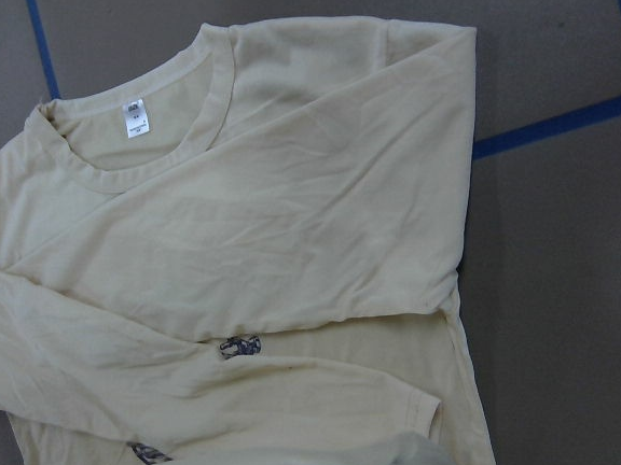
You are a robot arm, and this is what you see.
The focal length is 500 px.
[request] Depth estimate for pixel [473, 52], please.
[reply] 28.5 cm, roughly.
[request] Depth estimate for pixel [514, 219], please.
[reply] 28.8 cm, roughly.
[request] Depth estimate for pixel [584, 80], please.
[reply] 26.9 cm, roughly.
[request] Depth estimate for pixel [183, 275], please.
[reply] 37.2 cm, roughly.
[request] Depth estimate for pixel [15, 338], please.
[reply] 44.1 cm, roughly.
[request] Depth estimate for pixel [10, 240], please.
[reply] 44.1 cm, roughly.
